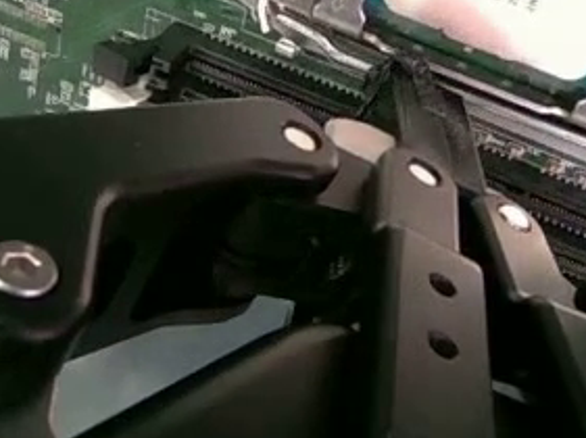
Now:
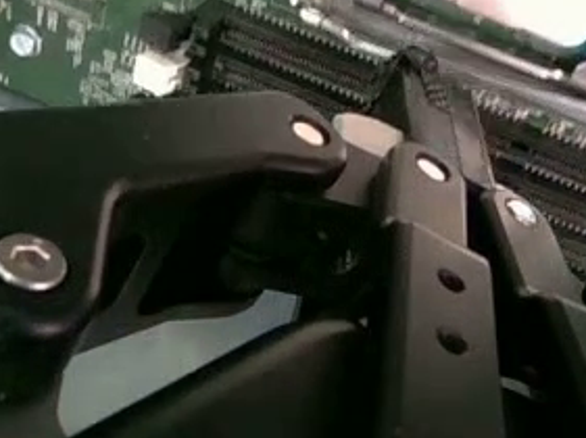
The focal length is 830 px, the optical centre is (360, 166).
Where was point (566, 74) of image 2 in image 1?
[565, 111]
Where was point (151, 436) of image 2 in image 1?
on the gripper
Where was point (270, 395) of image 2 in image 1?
on the gripper
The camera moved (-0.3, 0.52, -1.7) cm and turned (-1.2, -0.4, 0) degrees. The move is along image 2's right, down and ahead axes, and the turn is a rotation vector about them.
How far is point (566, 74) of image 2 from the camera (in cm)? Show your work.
Match in image 1: (565, 111)
Lens distortion: small
With the camera's turn undone = (565, 111) rotated by (1.2, 0.4, 0) degrees = (571, 93)
Parallax in y = 93 - 74 = 19 px
Pixels from centre = 93 - 166 = -73 px
Depth = (focal length × move down - pixels from centre × move ahead) / parallax = (830 × 0.52 - (-73) × (-1.7)) / 19 = (431.6 - 124.1) / 19 = 307.5 / 19 = 16.2 cm
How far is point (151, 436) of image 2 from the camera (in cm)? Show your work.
Match in image 1: it moves with the camera, so can't triangulate
Depth by eye ≈ 6.8 cm
